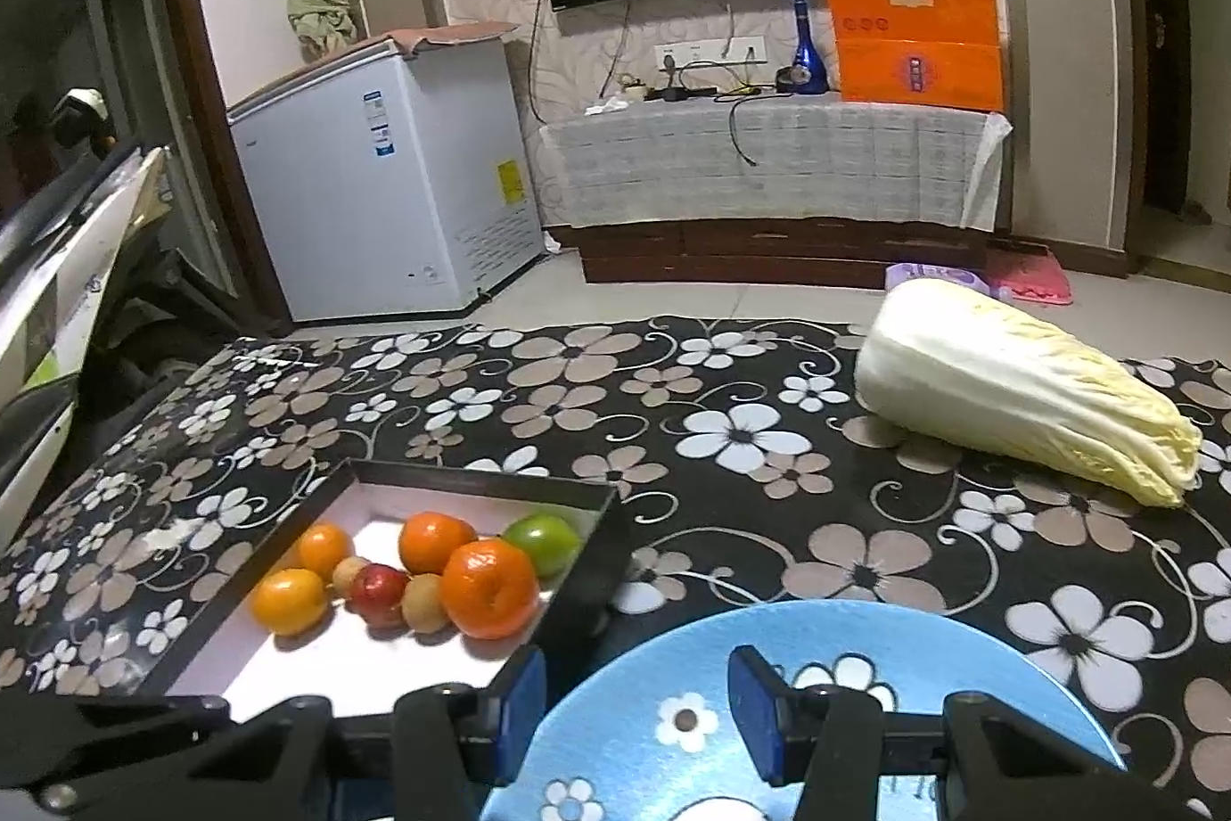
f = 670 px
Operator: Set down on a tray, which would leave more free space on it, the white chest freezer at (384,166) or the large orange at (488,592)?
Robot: the large orange
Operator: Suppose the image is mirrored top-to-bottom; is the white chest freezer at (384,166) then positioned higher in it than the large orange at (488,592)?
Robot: no
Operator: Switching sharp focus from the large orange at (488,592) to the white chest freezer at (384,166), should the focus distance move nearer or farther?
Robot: farther
